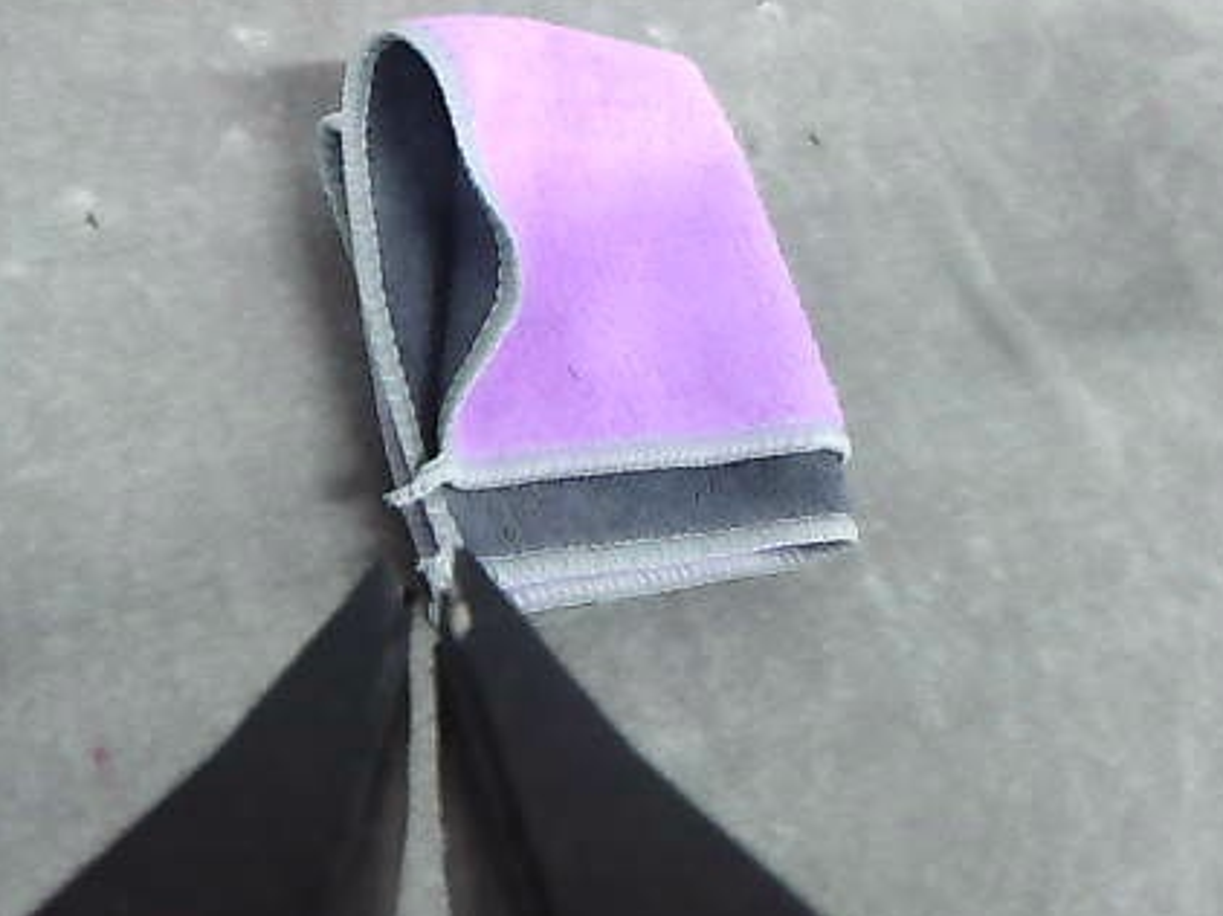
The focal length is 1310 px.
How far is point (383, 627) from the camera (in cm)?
10.9
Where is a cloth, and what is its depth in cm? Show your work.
Position in the image: (610, 413)
Opposite edges: (525, 21), (645, 588)
Size in the image = √((645 − 525)² + (588 − 21)²) = 580 px
Physical size ≈ 13.6 cm
Distance = focal length × physical size ÷ size in the image = 1310 × 13.6 ÷ 580 = 30.7 cm
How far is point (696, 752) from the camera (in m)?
0.28
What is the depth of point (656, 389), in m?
0.30
